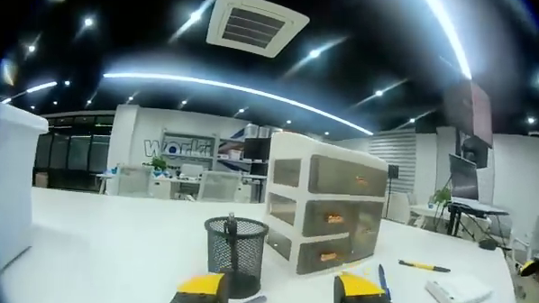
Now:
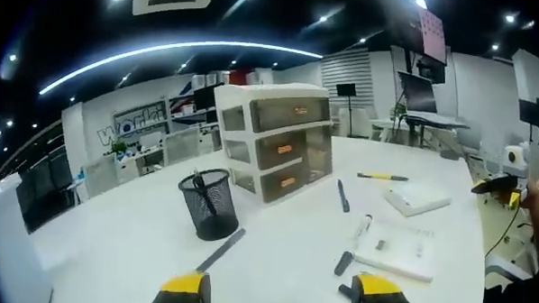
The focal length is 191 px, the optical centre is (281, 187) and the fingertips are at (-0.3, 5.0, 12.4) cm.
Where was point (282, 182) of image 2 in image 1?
[322, 256]
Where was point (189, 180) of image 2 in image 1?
[220, 222]
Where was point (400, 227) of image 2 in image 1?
out of view
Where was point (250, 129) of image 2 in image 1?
[304, 187]
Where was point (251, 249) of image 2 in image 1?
out of view
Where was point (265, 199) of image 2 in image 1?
[298, 270]
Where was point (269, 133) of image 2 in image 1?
[323, 197]
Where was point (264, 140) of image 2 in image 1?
[317, 203]
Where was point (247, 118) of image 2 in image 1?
[304, 174]
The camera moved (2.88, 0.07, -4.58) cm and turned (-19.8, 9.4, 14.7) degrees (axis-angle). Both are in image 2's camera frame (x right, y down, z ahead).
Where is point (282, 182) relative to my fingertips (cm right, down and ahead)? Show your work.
Same point in image 1: (322, 256)
Lens distortion: too large to triangulate
Depth ≈ 37.9 cm
Right of the camera = (x - centre x) · depth / focal length = (282 - 281) · 37.9 / 191 = 0.2 cm
Down from the camera = (y - centre y) · depth / focal length = (182 - 187) · 37.9 / 191 = -1.0 cm
Offset = (right, down, depth) - fingertips = (0.2, -1.0, 37.9) - (-0.3, 5.0, 12.4) = (0.5, -6.0, 25.5) cm
Is that point where the fingertips would close? no
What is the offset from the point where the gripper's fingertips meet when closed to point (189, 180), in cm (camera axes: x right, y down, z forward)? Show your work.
Same point in image 1: (220, 222)
Lens distortion: small
Without the rotation = (220, 222) rotated by (19.8, -9.4, -14.7) degrees = (188, 175)
Parallax in y = 175 - 180 = -5 px, too small to triangulate
Depth ≈ 30.9 cm
Right of the camera ≈ -16.2 cm
Down from the camera ≈ -1.2 cm
Offset = (right, down, depth) - fingertips = (-16.2, -1.2, 30.9) - (-0.3, 5.0, 12.4) = (-15.9, -6.2, 18.5) cm
Is that point where the fingertips would close? no
